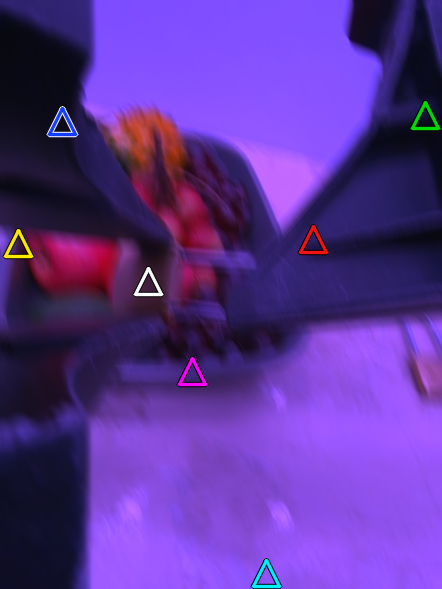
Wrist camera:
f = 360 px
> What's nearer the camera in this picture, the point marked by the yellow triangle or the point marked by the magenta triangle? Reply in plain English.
Between the point marked by the yellow triangle and the point marked by the magenta triangle, the lens is nearest to the point marked by the magenta triangle.
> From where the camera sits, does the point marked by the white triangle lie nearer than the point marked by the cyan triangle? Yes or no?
Yes.
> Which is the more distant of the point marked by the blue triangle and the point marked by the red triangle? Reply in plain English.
Between the point marked by the blue triangle and the point marked by the red triangle, the object deeper in the scene is the point marked by the red triangle.
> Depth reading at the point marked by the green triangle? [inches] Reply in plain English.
The point marked by the green triangle lies at roughly 4.4 inches from the camera.
